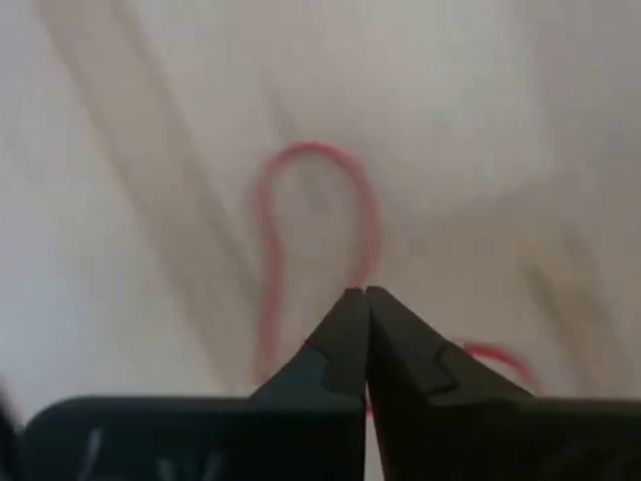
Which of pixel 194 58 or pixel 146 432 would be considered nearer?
pixel 146 432

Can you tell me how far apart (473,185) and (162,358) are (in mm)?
106

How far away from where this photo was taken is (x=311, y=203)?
124mm

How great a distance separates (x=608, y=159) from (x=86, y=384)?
0.169 m

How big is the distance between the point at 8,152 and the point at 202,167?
57 mm

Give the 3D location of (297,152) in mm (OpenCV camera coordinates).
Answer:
(-6, -24, 121)

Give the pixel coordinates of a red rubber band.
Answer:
(313, 241)

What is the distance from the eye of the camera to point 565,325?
12.8cm

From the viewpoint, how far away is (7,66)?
0.120 metres

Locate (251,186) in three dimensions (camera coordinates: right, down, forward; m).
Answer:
(-0.019, -0.015, 0.123)

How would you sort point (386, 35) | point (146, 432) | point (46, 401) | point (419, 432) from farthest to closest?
point (46, 401) > point (386, 35) > point (419, 432) > point (146, 432)

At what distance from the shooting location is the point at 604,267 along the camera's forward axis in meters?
0.124

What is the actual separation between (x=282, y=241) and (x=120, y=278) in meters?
0.050

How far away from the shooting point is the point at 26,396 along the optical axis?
0.457 ft

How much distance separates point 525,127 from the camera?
117 millimetres

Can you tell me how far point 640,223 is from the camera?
0.398 ft

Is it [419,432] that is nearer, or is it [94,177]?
[419,432]

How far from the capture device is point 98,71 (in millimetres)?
119
